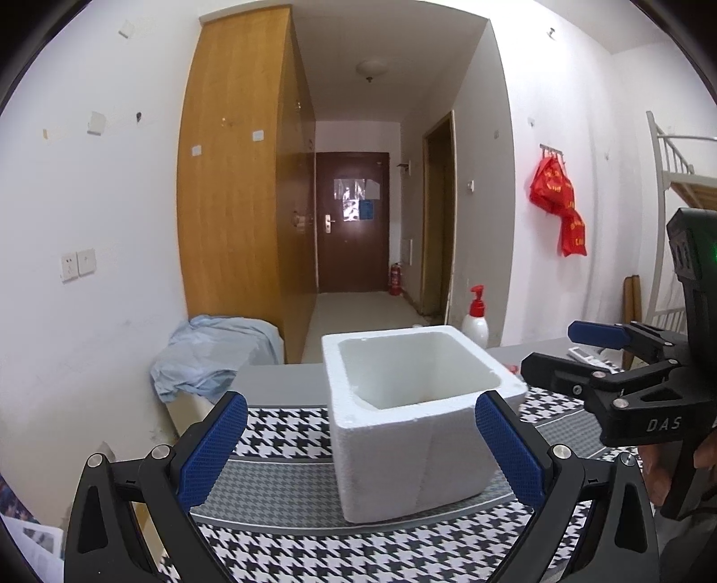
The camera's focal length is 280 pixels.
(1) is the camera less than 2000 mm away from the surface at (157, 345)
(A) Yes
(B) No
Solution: A
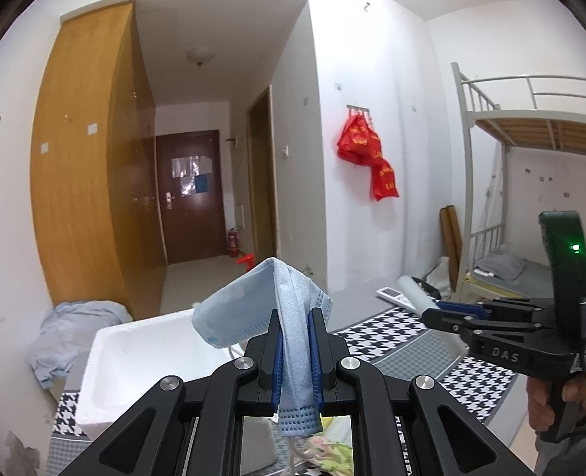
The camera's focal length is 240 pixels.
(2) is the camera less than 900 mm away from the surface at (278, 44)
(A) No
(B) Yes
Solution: A
